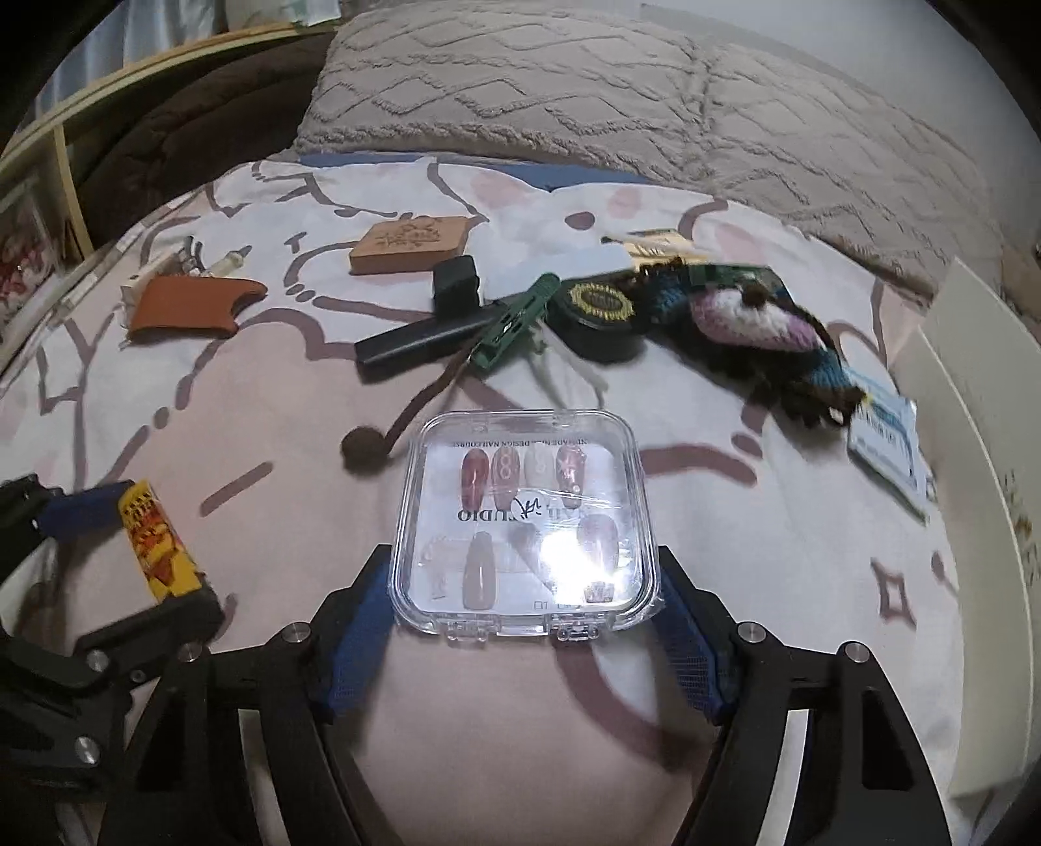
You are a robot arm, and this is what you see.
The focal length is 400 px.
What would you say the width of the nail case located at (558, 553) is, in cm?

7.6 centimeters

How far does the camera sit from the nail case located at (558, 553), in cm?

11.1 centimeters

